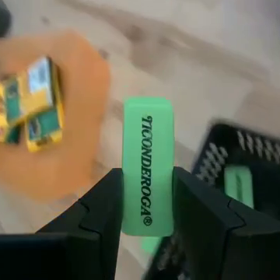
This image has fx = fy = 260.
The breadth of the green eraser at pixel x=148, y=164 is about two centimetres.
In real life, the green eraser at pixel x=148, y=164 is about six centimetres long.
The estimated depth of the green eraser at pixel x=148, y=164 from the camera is ten centimetres.
